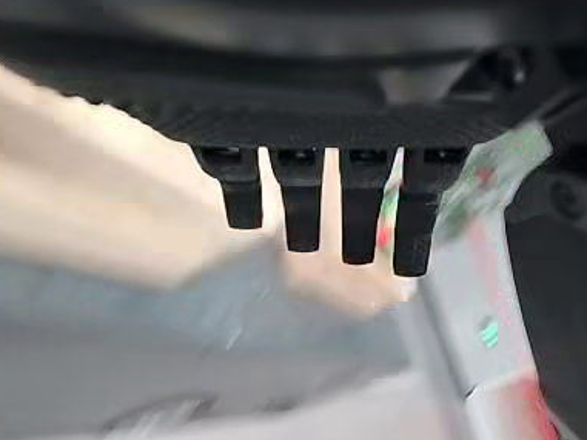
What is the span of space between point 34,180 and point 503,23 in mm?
338

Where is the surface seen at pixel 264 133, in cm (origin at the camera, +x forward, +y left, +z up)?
(7.6, 0.4, 1.3)

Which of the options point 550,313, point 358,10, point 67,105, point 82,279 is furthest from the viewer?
point 82,279

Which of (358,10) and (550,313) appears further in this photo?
(550,313)

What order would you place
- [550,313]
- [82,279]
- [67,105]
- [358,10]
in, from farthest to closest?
[82,279] → [67,105] → [550,313] → [358,10]

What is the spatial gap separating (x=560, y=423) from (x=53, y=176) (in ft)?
1.096

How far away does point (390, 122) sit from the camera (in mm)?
68

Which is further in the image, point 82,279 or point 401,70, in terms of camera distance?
point 82,279

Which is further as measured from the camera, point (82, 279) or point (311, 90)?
point (82, 279)

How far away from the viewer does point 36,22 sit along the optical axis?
0.057 m

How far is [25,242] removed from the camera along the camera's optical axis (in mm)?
377

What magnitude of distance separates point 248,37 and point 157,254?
1.491 ft

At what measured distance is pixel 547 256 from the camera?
0.233ft

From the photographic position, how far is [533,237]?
0.072 metres

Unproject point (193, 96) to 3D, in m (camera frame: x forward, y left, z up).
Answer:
(0.064, 0.012, 0.015)

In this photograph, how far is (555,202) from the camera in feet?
0.218

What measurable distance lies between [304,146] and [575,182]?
0.135 feet

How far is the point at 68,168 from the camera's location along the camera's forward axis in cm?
33.4

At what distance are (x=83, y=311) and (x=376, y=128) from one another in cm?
42.2

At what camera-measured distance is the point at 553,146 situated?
0.220 ft

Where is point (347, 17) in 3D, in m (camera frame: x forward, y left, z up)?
(0.052, -0.006, 0.021)

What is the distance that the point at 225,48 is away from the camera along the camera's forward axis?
57mm
